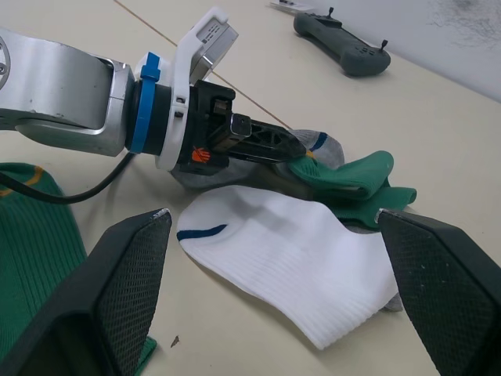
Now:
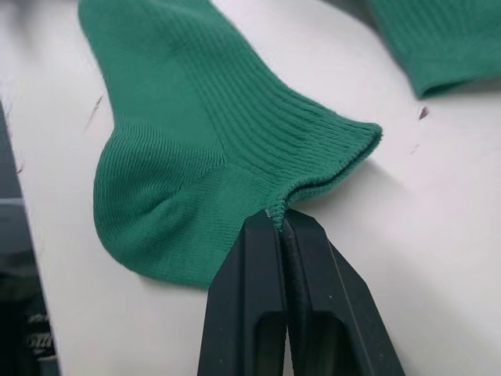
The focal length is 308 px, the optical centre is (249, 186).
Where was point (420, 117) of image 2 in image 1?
[172, 345]
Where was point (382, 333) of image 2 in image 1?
on the gripper
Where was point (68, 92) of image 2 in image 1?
out of view
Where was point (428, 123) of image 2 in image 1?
[178, 349]
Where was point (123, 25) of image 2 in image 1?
out of view
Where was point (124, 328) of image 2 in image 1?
out of view
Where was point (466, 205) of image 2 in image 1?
out of view
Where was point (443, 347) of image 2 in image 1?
out of view
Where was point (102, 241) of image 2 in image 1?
out of view
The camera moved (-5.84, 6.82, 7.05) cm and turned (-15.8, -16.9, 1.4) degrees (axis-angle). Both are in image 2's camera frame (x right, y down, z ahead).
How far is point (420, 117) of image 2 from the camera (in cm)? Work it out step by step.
In image 1: (172, 345)
Lens distortion: small
With the camera's turn undone = (172, 345) rotated by (15.8, 16.9, -1.4) degrees = (270, 246)
Parallax in x = 270 - 420 = -150 px
Pixels from centre = 270 - 249 = 21 px
Depth = (focal length × move right - pixels from centre × move ahead) / parallax = (308 × (-5.84) - 21 × 7.05) / (-150) = (-1798.72 - 148.05) / (-150) = -1946.77 / (-150) = 13.0 cm
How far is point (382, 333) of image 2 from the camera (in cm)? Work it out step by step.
In image 1: it moves with the camera, so can't triangulate
Depth ≈ 5.7 cm
